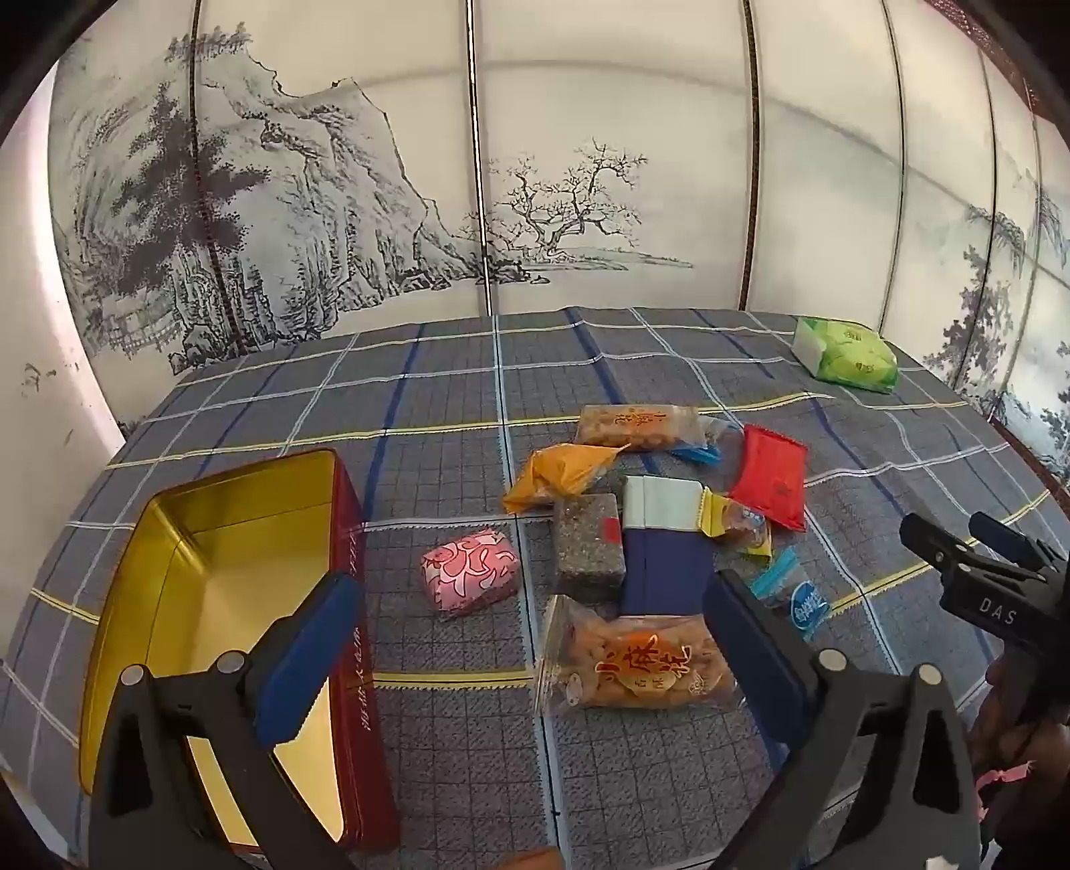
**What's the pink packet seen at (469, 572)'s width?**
5.0cm

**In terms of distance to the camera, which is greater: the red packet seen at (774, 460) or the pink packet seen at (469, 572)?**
the red packet

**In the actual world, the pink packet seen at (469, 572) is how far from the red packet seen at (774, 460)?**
23.7cm

